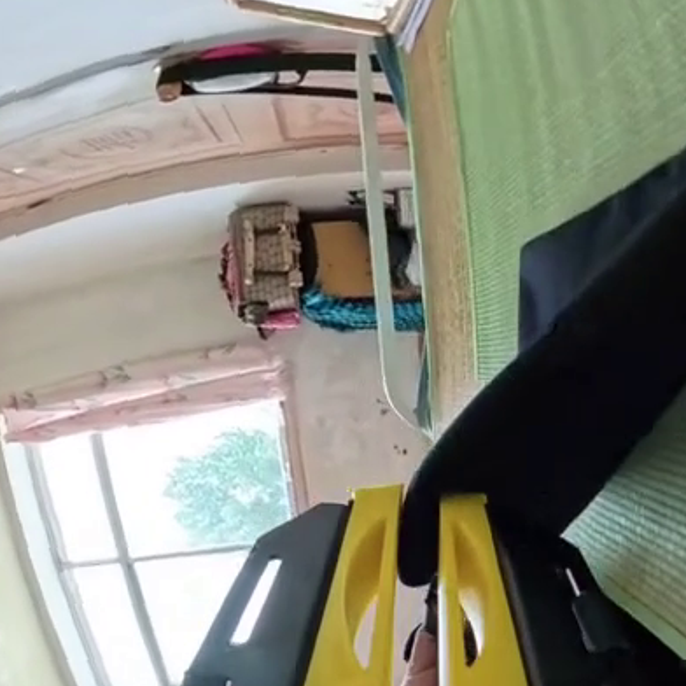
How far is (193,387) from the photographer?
3.13 m

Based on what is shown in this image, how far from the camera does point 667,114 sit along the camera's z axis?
263 mm

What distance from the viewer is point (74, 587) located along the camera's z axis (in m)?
3.35

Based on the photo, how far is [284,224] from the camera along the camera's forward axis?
7.753 feet

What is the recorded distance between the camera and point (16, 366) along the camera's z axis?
123.05 inches

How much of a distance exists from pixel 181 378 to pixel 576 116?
9.805 feet

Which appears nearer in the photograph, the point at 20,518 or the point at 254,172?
the point at 254,172

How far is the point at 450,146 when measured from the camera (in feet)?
2.43

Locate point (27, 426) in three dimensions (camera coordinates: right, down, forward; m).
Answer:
(-2.249, 0.423, 3.142)

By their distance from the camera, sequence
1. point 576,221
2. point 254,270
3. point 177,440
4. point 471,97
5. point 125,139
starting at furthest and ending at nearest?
1. point 177,440
2. point 254,270
3. point 125,139
4. point 471,97
5. point 576,221

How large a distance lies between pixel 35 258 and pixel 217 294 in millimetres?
1104

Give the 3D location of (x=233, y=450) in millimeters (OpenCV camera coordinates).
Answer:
(-754, 695, 3288)

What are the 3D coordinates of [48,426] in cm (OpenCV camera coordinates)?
(-206.2, 43.5, 313.5)

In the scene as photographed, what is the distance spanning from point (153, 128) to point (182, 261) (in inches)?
61.44

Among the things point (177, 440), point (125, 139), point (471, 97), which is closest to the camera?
point (471, 97)

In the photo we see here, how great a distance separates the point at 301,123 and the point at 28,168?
3.245 feet

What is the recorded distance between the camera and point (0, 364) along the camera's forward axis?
3124 mm

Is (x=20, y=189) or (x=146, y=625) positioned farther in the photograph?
(x=146, y=625)

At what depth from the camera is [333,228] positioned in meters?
2.53

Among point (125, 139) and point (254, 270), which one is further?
point (254, 270)

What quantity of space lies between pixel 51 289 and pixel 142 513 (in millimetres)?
1688

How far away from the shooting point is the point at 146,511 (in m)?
3.33

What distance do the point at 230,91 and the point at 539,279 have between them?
112.0 cm
